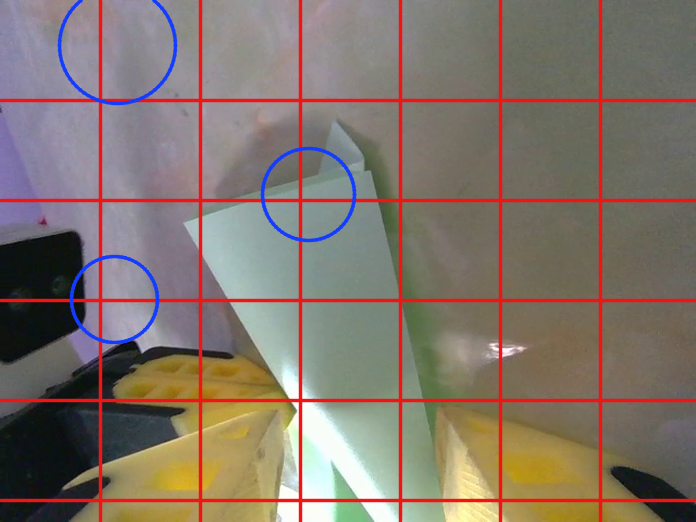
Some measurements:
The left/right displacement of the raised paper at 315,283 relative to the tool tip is 10 millimeters to the left.
